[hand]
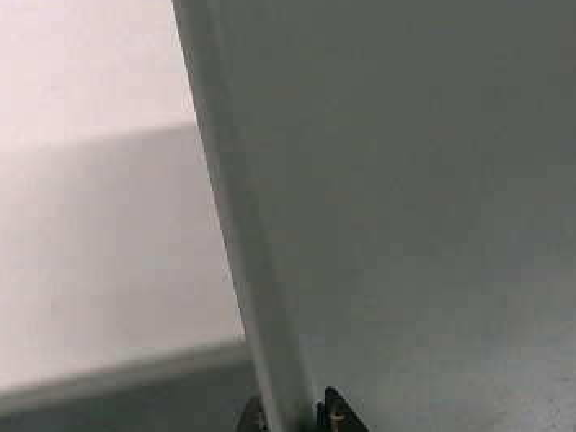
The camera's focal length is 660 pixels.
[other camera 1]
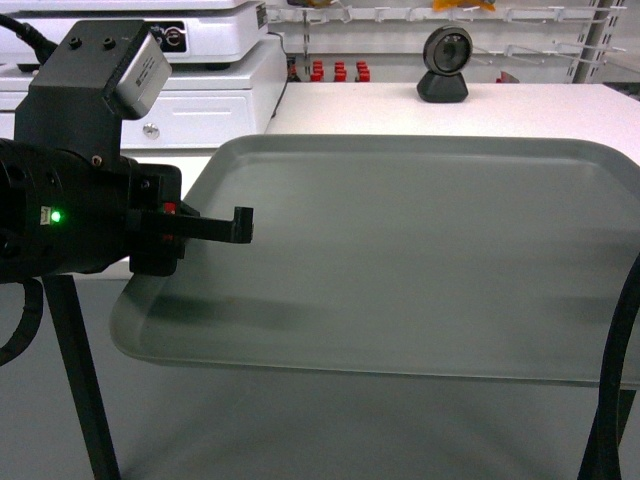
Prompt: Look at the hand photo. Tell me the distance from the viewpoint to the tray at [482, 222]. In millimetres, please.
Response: 123 millimeters

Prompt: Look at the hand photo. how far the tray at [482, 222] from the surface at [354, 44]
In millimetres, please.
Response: 50 millimeters

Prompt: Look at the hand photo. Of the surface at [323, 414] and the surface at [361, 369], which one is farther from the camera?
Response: the surface at [361, 369]

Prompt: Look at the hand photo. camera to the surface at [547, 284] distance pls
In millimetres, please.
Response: 118 millimeters

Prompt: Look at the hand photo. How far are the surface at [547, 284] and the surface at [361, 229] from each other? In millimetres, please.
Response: 34 millimeters

